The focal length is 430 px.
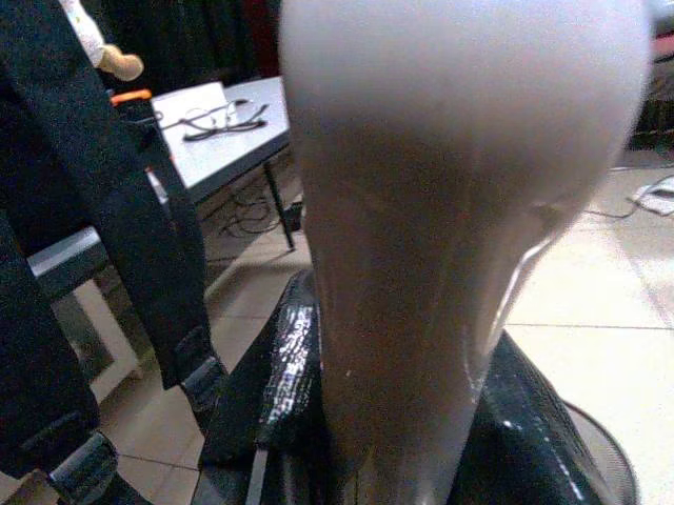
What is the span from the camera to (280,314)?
0.07 m

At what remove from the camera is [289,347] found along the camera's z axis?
60 millimetres

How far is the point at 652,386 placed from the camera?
833 millimetres

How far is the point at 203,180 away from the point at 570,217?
16.72 inches

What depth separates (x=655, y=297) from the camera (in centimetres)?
104.1

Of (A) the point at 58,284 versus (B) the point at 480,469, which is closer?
(B) the point at 480,469

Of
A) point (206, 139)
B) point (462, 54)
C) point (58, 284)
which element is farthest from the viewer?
point (206, 139)

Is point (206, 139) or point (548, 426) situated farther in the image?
point (206, 139)

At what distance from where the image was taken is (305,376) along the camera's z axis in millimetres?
58

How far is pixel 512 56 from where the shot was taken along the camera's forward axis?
4.6cm

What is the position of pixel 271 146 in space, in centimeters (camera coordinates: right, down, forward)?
(-9.1, -13.6, 55.6)

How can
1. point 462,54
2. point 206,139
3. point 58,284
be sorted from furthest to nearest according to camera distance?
point 206,139 → point 58,284 → point 462,54

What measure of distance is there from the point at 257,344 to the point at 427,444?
2.9cm

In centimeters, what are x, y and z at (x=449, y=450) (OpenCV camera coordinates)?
(1.4, 2.7, 5.7)

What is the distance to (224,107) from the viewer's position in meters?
0.86

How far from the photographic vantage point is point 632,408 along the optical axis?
2.640 ft

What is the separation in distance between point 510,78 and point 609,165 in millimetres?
19

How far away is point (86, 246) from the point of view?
1.127ft

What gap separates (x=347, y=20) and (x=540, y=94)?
0.02 metres

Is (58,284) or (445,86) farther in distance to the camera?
(58,284)

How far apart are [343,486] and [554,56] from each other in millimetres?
62

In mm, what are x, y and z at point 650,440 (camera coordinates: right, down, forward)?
(542, 331, 749)

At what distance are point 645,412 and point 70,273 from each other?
0.95 metres
